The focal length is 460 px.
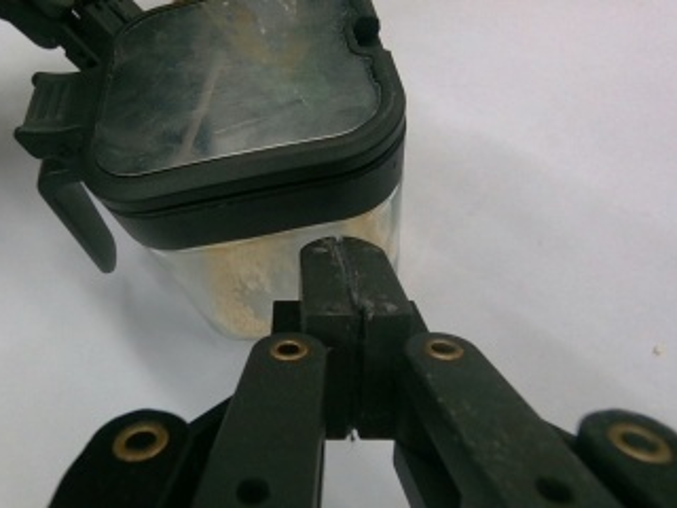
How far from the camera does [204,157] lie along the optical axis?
100 millimetres

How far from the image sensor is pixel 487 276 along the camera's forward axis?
0.17 meters

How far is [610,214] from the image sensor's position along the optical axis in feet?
0.59

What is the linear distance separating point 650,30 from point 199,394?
26.3 cm

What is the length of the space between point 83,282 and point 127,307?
26mm

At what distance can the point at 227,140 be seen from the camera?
0.10 m

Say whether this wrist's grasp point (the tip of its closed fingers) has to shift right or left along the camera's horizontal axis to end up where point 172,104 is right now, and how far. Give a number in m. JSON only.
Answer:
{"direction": "left", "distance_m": 0.041}

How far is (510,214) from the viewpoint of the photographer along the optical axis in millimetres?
185

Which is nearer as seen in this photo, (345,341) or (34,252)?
(345,341)

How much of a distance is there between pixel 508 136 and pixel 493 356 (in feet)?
0.33

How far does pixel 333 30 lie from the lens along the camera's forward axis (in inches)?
4.62

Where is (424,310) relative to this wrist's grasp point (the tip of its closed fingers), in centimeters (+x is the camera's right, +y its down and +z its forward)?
(3.0, 1.4, 5.4)

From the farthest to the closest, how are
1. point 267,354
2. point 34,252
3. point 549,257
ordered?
point 34,252 → point 549,257 → point 267,354

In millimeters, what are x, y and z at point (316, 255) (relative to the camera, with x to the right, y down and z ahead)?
(-5, 0, 93)

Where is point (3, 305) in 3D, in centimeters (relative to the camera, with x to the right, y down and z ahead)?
(-14.4, 2.2, 18.5)

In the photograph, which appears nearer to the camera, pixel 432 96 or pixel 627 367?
pixel 627 367

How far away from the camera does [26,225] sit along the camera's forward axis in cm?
20.6

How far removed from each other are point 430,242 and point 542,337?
2.02 inches

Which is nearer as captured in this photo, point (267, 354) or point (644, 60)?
point (267, 354)

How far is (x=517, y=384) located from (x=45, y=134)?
0.15m

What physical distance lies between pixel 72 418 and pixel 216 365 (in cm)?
5.5

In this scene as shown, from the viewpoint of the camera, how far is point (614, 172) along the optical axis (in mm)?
190

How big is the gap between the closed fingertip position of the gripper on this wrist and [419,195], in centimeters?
9.2

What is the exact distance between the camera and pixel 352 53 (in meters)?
0.11

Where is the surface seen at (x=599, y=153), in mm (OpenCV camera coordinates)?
(106, -41, 196)

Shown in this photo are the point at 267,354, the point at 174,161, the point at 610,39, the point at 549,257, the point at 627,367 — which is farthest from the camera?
the point at 610,39

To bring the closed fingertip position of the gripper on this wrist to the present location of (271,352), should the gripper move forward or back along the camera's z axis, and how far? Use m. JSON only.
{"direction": "back", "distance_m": 0.042}
